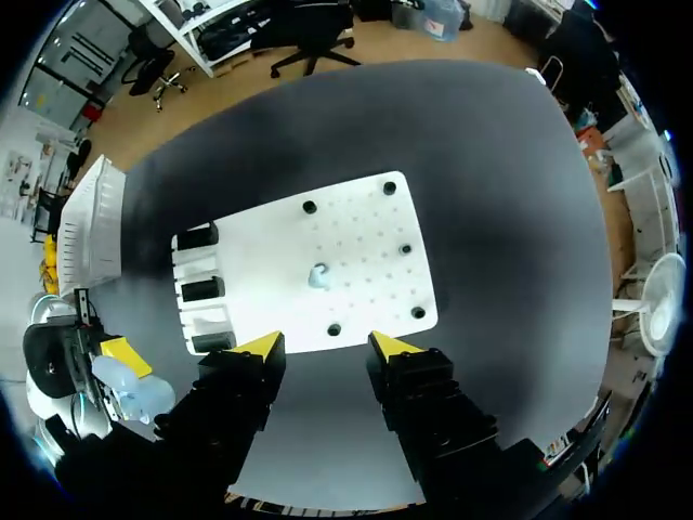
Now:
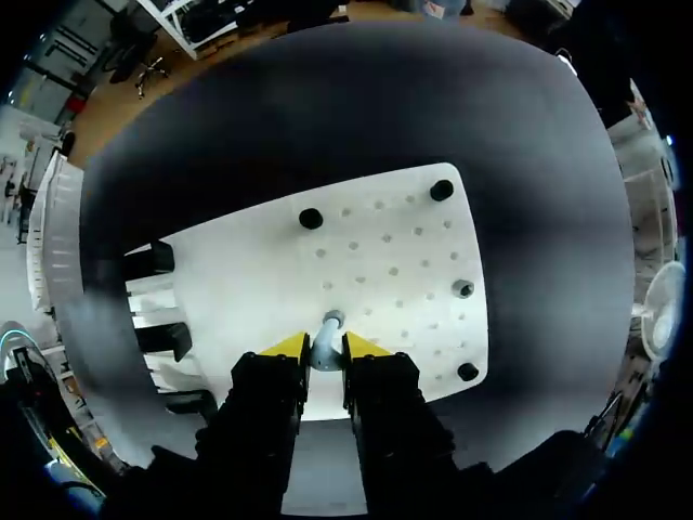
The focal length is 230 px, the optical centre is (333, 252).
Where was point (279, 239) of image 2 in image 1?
[289, 221]
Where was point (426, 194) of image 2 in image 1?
[380, 191]
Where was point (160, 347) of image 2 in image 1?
[203, 296]
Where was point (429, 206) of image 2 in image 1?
[382, 198]
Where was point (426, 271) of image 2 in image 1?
[381, 239]
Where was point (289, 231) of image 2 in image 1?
[295, 215]
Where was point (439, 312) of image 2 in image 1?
[392, 267]
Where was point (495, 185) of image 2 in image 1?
[435, 183]
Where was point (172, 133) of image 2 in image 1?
[212, 151]
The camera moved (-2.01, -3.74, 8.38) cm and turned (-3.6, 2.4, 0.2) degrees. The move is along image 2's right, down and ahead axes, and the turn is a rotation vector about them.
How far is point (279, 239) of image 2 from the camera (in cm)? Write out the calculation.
In image 1: (289, 221)
Lens distortion: small
Corrected for the turn = (289, 221) rotated by (3.6, -2.4, -0.2) degrees = (278, 206)
Disparity in y = 206 − 239 = -33 px
Pixels from centre = 206 − 252 = -46 px
Depth = (focal length × move down − pixels from centre × move ahead) / disparity = (230 × (-3.74) − (-46) × 8.38) / (-33) = (-860.2 − (-385.48)) / (-33) = -474.72 / (-33) = 14.4 cm
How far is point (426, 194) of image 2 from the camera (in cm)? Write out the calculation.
In image 1: (380, 191)
Lens distortion: too large to triangulate
Depth by eye ≈ 13.0 cm
